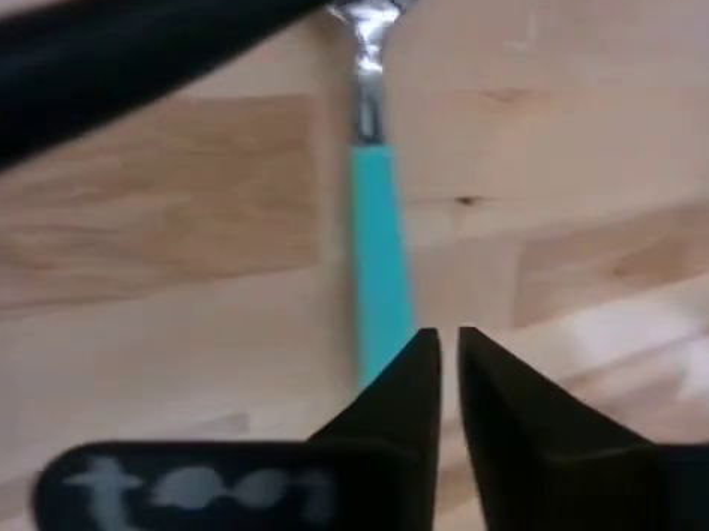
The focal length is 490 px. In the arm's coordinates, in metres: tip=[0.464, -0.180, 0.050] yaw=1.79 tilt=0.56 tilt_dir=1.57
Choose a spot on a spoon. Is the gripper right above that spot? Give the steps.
Spoon: pixel (373, 248)
Spot straight below the gripper: (363, 271)
Error right in the picture ≈ 0.004 m
Error up in the picture ≈ 0.007 m
Picture right, in the arm's axes = (cos(yaw), sin(yaw)) = (cos(1.79), sin(1.79)) = (-0.217, 0.976)
Picture up, in the arm's axes = (-sin(yaw), cos(yaw)) = (-0.976, -0.217)
Move = error right * picture right + error up * picture up = 0.004 * (-0.217, 0.976) + 0.007 * (-0.976, -0.217) = (-0.008, 0.002) m
Goal = tip + move = (0.464, -0.180) + (-0.008, 0.002) = (0.456, -0.178) m
Length of the move = sqrt((-0.008)^2 + 0.002^2) = 0.008 m
Lined up (within 0.02 m)? 0.008 < 0.02, so yes
